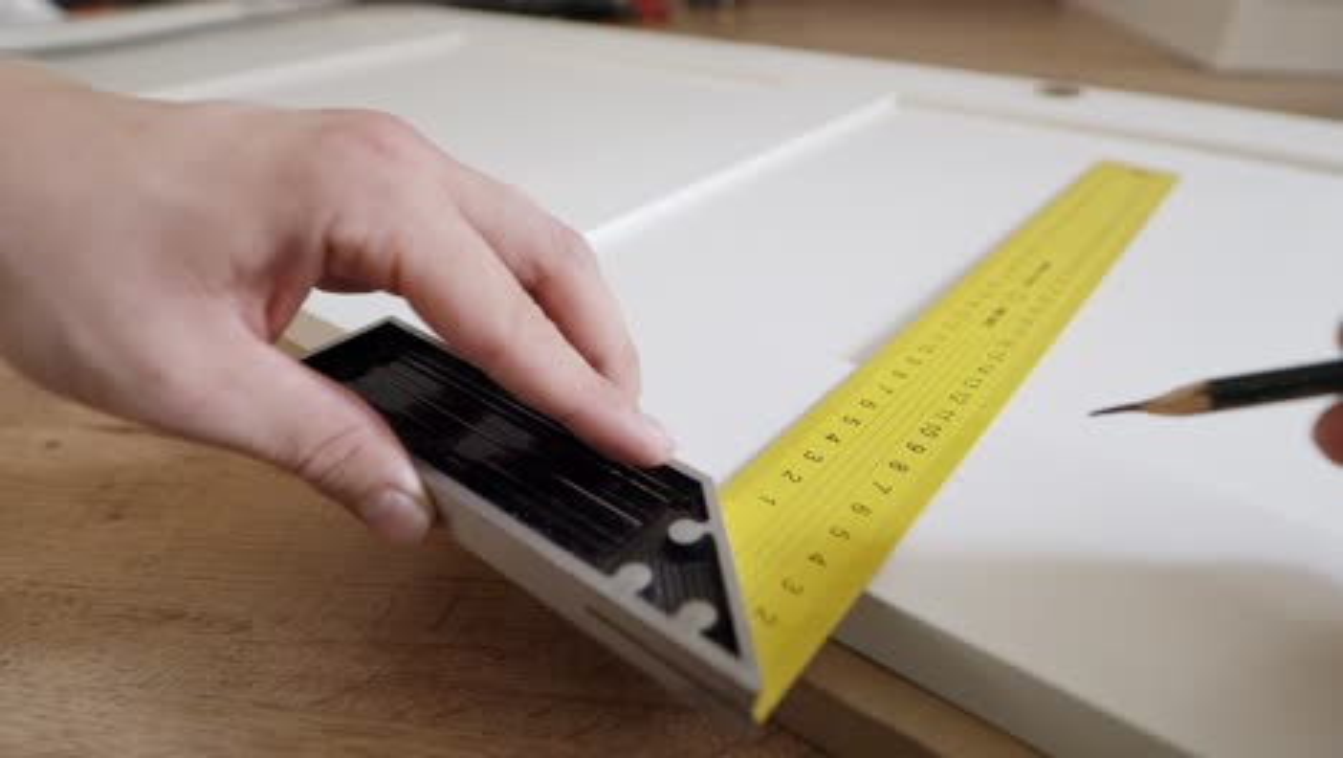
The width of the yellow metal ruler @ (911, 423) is 0.037 m.
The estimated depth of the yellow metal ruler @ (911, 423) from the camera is 0.280 m.
